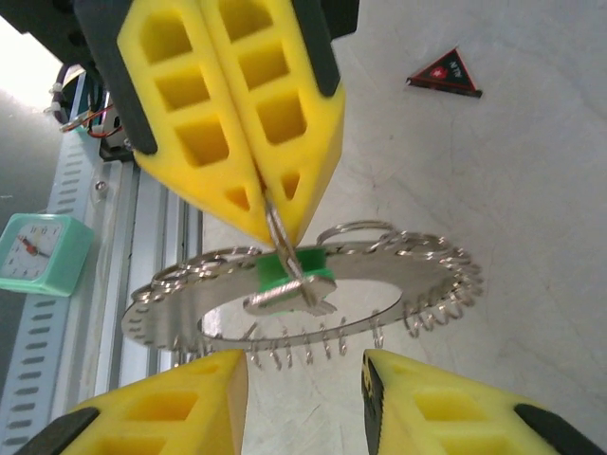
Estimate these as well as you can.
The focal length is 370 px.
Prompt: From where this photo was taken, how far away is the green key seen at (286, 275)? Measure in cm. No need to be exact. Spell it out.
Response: Ten centimetres.

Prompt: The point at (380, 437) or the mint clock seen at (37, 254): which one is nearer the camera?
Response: The point at (380, 437).

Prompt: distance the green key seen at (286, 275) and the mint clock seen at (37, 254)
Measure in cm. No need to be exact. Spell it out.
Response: Twenty-eight centimetres.

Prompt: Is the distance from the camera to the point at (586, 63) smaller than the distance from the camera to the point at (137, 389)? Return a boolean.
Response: False

